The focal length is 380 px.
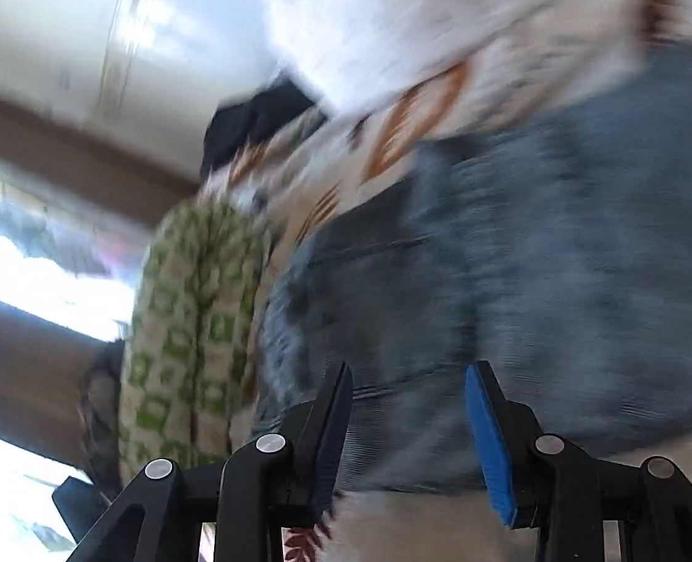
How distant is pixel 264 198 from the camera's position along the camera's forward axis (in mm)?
612

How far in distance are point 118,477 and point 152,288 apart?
0.242 metres

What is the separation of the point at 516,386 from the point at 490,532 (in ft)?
0.255

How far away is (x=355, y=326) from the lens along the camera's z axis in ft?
0.820

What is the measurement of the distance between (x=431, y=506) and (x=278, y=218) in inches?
17.75

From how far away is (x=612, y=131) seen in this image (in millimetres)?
151

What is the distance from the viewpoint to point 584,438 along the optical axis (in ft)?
0.411

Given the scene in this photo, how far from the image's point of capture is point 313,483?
0.237 feet

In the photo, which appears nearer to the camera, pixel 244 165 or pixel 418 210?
pixel 418 210

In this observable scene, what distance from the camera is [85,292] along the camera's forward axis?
3.083ft

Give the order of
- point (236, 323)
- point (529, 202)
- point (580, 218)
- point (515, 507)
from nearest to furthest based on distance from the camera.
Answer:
point (515, 507), point (580, 218), point (529, 202), point (236, 323)

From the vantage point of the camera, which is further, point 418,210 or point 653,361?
point 418,210

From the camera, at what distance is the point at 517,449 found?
0.081 meters

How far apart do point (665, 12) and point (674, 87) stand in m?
0.090

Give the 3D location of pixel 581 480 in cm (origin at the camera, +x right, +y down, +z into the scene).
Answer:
(4.8, 4.3, 6.1)

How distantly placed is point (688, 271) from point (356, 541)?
0.252 meters

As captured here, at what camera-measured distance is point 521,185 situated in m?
0.187

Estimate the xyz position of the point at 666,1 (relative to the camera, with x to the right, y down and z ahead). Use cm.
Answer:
(20.6, -19.2, 13.2)

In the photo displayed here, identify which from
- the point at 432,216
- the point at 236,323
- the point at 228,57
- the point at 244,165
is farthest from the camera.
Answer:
the point at 228,57

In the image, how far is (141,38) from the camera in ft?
2.487

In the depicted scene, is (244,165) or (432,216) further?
(244,165)

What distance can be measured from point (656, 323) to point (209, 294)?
505 mm

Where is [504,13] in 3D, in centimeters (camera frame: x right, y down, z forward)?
(13.9, -25.4, 27.2)
